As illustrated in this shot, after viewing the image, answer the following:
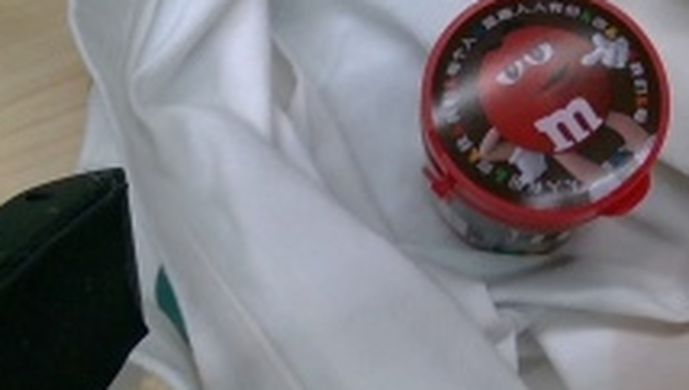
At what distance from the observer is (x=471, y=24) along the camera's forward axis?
183mm

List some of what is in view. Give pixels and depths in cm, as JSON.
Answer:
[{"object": "bag", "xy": [358, 340], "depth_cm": 18.2}]

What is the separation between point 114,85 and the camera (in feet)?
0.664

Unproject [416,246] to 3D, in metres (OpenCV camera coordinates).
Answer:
(0.026, 0.018, 0.242)

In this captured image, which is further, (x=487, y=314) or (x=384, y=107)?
(x=384, y=107)

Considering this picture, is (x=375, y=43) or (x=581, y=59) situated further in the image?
(x=375, y=43)

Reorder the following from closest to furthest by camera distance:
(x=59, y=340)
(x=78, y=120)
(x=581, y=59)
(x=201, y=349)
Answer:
(x=59, y=340)
(x=581, y=59)
(x=201, y=349)
(x=78, y=120)

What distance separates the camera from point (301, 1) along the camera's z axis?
0.274 meters

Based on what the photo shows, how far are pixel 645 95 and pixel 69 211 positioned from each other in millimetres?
141

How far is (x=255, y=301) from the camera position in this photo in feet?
0.632

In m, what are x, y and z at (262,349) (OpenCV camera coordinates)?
(-0.021, 0.041, 0.188)

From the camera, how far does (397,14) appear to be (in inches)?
10.41

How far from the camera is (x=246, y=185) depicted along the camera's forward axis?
0.205 metres

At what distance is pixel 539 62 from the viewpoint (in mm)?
175

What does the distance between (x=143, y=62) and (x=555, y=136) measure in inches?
4.84

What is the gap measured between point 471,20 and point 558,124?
37 mm

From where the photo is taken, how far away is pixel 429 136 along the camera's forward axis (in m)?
0.179

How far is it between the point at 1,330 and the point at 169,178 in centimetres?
14.0
